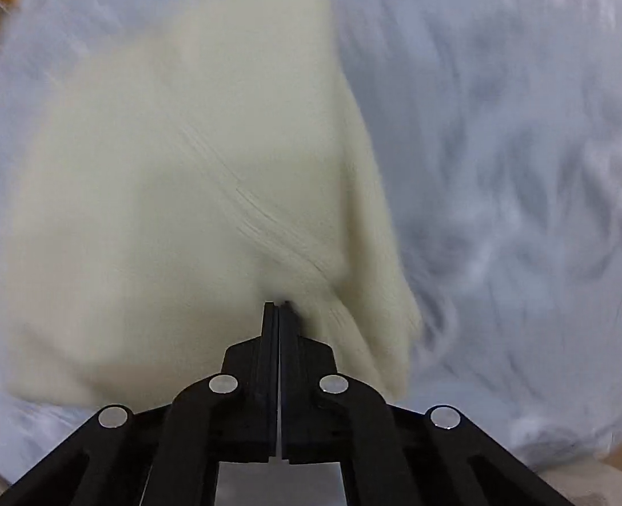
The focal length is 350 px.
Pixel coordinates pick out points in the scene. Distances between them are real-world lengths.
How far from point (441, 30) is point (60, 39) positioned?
566mm

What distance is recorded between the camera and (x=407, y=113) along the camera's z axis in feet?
0.59

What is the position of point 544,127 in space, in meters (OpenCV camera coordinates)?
(0.128, -0.064, 0.153)

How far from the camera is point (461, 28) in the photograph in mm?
178

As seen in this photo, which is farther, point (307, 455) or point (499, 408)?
point (499, 408)

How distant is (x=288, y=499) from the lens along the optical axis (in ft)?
0.52

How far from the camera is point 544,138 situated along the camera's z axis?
151 mm

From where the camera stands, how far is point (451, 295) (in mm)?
154

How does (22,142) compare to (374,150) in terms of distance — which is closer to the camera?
(374,150)

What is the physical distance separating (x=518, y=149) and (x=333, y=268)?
11.5cm

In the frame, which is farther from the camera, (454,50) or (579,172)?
(454,50)

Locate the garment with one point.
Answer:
[179,185]

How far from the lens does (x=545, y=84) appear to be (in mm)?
156

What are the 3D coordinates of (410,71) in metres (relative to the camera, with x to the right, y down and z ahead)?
(0.061, -0.105, 0.184)

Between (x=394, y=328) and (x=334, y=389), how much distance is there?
0.08m

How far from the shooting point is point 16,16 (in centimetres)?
65.1

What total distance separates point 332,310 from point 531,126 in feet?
0.47

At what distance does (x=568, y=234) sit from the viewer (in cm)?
13.9
